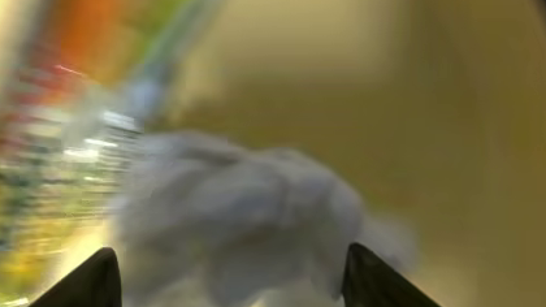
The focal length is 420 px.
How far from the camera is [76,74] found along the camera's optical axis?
11.9cm

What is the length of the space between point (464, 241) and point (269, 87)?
6.8 centimetres

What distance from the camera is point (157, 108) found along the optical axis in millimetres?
121

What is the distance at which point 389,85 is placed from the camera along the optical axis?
123 mm

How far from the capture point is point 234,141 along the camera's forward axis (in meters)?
0.123

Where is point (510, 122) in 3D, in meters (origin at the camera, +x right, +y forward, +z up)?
(0.060, 0.114, 0.008)

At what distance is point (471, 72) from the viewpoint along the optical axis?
0.380 ft

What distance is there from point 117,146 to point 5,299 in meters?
0.057

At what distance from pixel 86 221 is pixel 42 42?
2.19 inches

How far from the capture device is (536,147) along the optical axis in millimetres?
113

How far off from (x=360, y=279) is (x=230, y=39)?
0.245ft

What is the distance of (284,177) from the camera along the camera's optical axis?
121 millimetres

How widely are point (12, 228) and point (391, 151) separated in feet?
0.375

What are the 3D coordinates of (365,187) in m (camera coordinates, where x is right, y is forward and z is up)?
(0.026, 0.126, -0.010)

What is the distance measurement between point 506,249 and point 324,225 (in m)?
0.046

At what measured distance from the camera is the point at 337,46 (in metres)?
0.123

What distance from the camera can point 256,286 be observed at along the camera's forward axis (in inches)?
4.75

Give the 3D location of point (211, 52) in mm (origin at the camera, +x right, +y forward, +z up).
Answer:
(-18, 123, 30)
